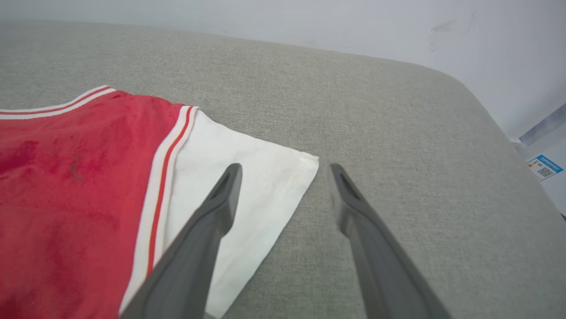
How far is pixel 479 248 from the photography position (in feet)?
0.56

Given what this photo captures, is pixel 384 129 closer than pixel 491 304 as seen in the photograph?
No

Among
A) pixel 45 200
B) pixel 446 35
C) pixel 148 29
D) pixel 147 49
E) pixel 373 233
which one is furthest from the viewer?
pixel 446 35

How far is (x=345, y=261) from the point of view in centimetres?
15.0

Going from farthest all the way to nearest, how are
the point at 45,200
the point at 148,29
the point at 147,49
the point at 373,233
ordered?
the point at 148,29 > the point at 147,49 > the point at 45,200 > the point at 373,233

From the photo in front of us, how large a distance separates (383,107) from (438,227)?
0.476 feet

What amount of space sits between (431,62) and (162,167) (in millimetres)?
616

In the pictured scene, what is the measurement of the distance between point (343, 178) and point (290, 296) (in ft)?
0.29

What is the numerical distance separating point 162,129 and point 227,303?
0.15 metres

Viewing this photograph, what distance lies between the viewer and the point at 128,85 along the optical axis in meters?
0.23

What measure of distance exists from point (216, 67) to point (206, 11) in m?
0.28

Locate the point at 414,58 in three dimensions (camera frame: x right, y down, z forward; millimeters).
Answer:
(315, -233, 508)

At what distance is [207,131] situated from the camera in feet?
0.63

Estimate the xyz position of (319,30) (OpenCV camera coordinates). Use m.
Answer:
(0.081, -0.276, 0.470)

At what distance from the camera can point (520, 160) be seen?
0.25 meters

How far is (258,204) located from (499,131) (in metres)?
0.34

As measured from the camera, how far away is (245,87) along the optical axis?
24.6cm

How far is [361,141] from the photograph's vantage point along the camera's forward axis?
219 millimetres

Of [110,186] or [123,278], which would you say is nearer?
[123,278]

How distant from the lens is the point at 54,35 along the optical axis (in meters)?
0.28

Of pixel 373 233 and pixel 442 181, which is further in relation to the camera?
pixel 442 181

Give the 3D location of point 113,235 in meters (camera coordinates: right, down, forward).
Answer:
(-0.109, 0.051, 0.135)

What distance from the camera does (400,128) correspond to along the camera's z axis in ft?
0.79
